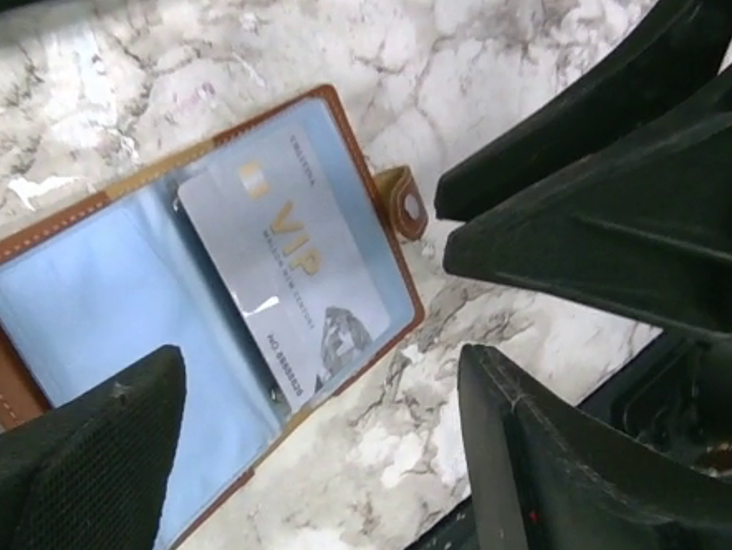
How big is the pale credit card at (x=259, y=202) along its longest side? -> 0.089 m
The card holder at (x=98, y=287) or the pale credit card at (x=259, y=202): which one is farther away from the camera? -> The pale credit card
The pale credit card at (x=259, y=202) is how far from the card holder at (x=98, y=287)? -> 0.059 m
